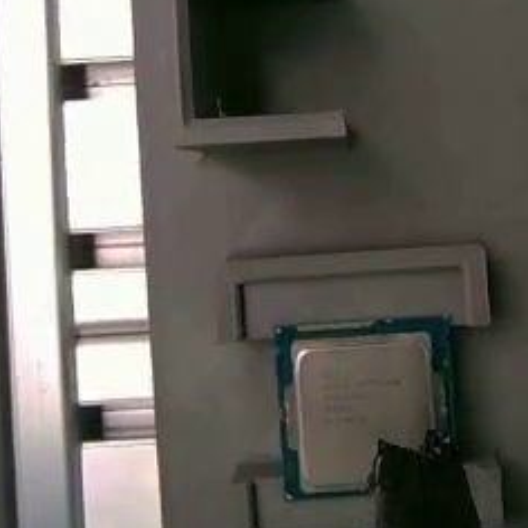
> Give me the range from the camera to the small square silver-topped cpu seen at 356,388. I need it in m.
0.186 m.
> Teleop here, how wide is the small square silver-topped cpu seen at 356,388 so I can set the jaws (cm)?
3.4 cm.
